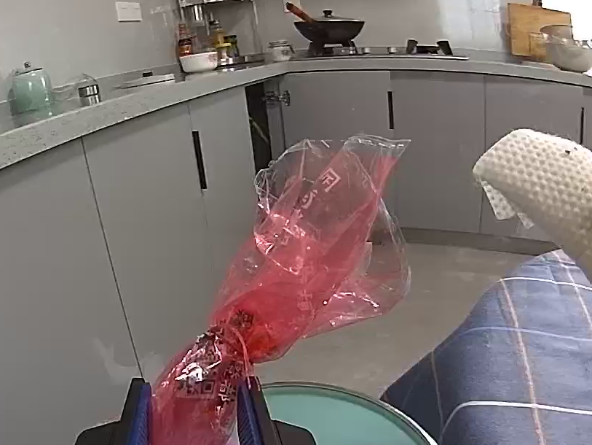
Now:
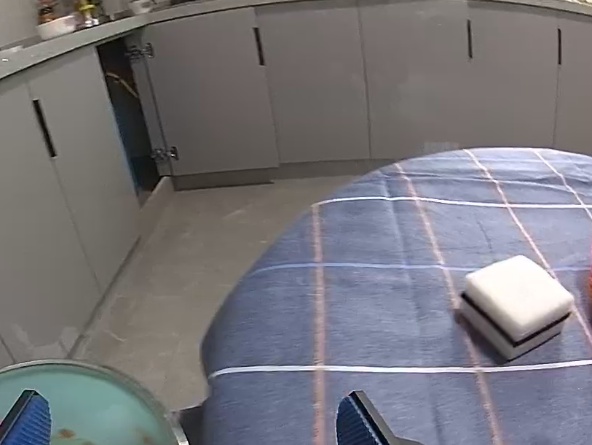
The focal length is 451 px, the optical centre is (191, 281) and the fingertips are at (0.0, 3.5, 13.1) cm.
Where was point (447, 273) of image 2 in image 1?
out of view
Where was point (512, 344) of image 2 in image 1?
out of view
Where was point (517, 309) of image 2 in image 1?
out of view
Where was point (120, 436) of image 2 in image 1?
out of view
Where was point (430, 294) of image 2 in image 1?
out of view
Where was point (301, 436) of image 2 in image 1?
out of view
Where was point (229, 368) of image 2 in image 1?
[472, 401]
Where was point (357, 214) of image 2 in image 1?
[535, 292]
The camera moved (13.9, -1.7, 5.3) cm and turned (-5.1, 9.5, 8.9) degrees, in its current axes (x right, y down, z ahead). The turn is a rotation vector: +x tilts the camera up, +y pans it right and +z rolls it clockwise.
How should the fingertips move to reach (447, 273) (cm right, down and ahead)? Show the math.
Match in image 1: out of view, so can't triangulate
Depth ≈ 27.0 cm
Right of the camera ≈ 17.4 cm
Down from the camera ≈ -0.6 cm
Offset = (right, down, depth) - fingertips = (17.4, -0.6, 27.0) - (0.0, 3.5, 13.1) = (17.4, -4.1, 13.9) cm
Is that point where the fingertips would close? no
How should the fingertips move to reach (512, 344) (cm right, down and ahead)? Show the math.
Match in image 1: out of view, so can't triangulate
Depth ≈ 19.8 cm
Right of the camera ≈ 17.5 cm
Down from the camera ≈ 3.4 cm
Offset = (right, down, depth) - fingertips = (17.5, 3.4, 19.8) - (0.0, 3.5, 13.1) = (17.5, -0.1, 6.7) cm
Is that point where the fingertips would close? no
